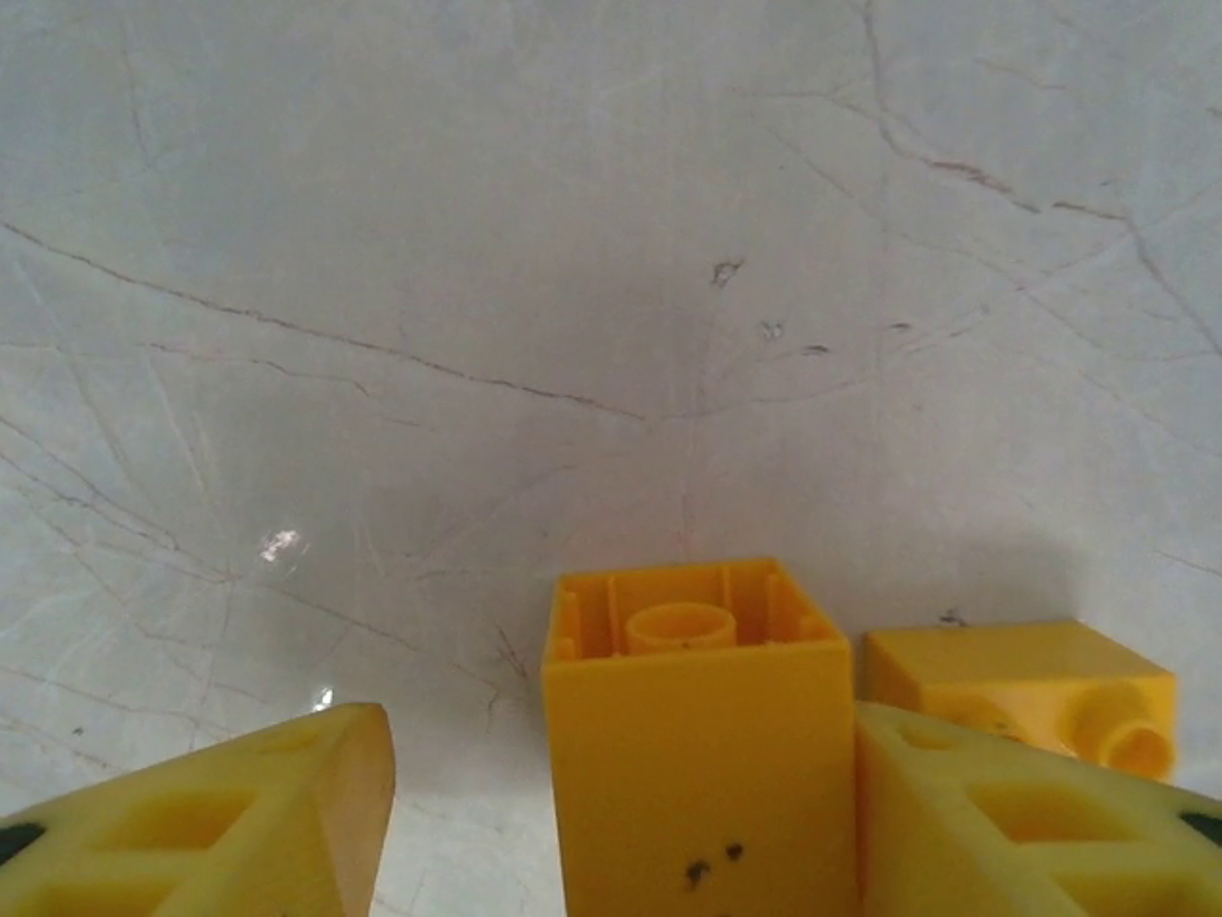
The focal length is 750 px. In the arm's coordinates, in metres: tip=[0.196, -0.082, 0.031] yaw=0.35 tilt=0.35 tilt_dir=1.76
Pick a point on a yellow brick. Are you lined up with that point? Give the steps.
Yellow brick: pixel (697, 734)
Where the gripper would land: (606, 744)
Offset right in the image ≈ 0.008 m
Offset up in the image ≈ 0.009 m
Image right, in the arm's axes = (cos(yaw), sin(yaw)) = (cos(0.35), sin(0.35)) = (0.939, 0.343)
Image up, in the arm's axes = (-sin(yaw), cos(yaw)) = (-0.343, 0.939)
Move = offset right · image right + offset up · image up = 0.008 · (0.939, 0.343) + 0.009 · (-0.343, 0.939) = (0.004, 0.011) m
Target = tip + move = (0.196, -0.082) + (0.004, 0.011) = (0.200, -0.071) m
Distance to move = √(0.004² + 0.011²) = 0.012 m
Lined up (within 0.02 m)? 0.012 < 0.02, so yes
